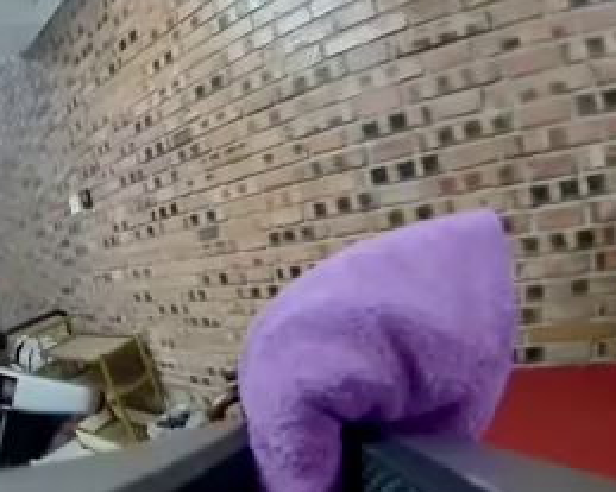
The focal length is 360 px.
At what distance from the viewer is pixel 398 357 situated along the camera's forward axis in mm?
94

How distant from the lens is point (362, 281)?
0.330ft

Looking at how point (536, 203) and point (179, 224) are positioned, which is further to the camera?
point (179, 224)

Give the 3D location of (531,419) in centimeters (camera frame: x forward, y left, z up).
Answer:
(50.4, -36.7, -28.8)

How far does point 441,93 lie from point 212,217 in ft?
2.787

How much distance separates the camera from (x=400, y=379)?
94 millimetres

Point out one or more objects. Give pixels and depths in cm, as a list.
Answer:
- purple cloth [376, 371]: 9.2 cm

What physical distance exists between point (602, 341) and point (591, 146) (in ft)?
1.588

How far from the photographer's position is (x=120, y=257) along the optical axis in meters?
1.629

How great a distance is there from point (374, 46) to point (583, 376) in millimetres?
875

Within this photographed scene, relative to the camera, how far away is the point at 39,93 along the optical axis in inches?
67.19

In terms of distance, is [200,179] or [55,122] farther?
[55,122]

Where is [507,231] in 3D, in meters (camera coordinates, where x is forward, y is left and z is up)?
(0.804, -0.485, 0.032)

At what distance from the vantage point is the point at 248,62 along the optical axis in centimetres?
101.6

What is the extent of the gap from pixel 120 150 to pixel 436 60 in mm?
1312

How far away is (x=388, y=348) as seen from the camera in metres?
0.094

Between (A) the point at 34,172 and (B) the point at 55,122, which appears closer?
(B) the point at 55,122

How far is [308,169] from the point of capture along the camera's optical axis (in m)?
1.019
